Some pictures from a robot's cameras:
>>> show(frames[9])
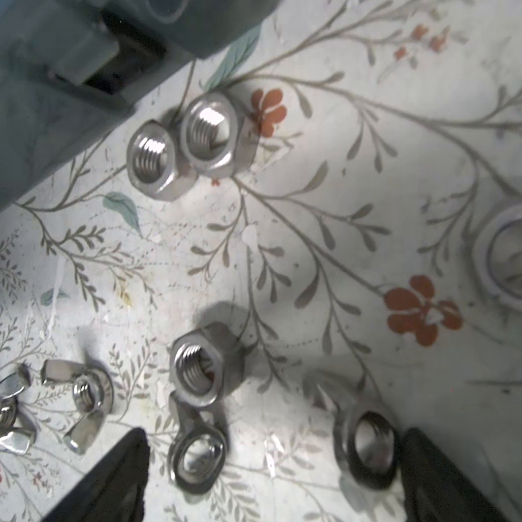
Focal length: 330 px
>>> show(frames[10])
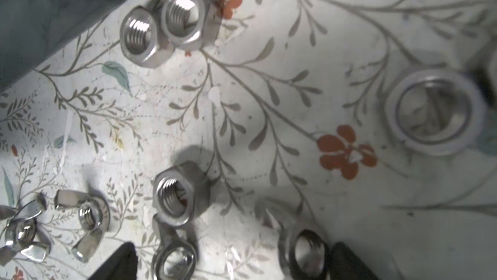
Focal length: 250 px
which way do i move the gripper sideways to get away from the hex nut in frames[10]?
right
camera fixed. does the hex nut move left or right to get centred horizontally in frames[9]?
right
